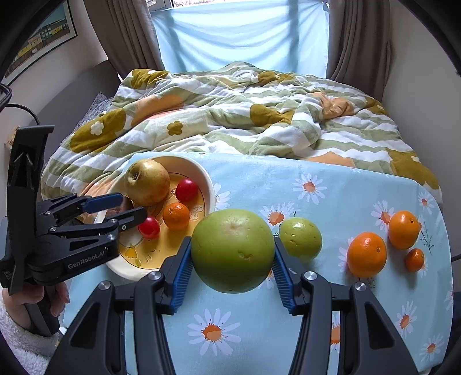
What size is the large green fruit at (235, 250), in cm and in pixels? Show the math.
Real span ≈ 4.6 cm
Opposite edges: (191, 250), (274, 250)
Span in pixels = 274 − 191 = 83 px
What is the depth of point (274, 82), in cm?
81.5
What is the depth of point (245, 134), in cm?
61.3
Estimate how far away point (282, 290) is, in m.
0.078
